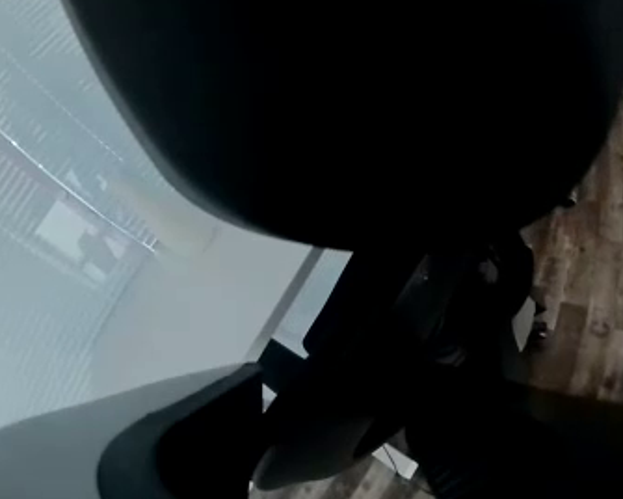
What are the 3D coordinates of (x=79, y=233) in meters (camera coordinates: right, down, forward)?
(-0.586, -0.035, 0.605)

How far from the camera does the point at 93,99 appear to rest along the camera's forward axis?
0.563m

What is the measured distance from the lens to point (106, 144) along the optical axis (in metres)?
0.611

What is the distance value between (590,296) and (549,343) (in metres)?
0.233

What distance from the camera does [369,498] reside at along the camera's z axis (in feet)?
2.706

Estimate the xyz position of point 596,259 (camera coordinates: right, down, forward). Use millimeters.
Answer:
(1073, 50, 763)

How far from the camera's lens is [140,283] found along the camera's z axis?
0.743 m

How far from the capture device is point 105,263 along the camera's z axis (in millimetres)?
661

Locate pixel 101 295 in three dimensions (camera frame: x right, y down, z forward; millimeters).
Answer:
(-564, 125, 666)

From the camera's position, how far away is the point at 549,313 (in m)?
0.803

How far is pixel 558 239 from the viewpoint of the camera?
2.954 ft

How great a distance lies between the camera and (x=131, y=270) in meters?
0.724

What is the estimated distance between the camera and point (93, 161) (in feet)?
1.963
